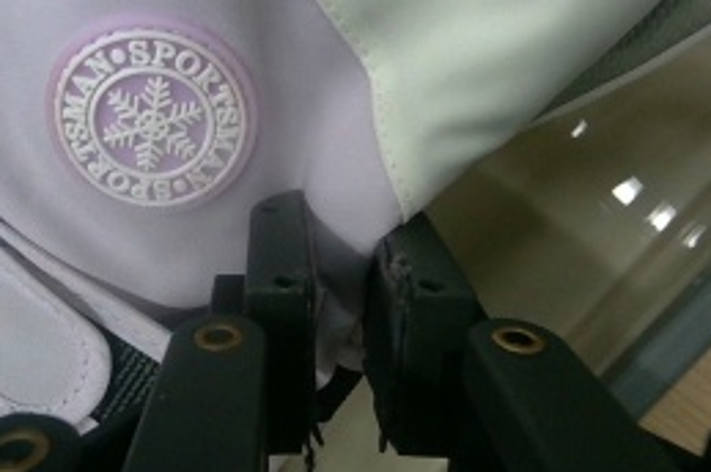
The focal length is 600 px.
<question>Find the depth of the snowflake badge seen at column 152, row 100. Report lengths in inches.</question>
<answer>3.6 in</answer>
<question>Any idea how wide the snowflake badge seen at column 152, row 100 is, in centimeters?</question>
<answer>3.1 cm</answer>
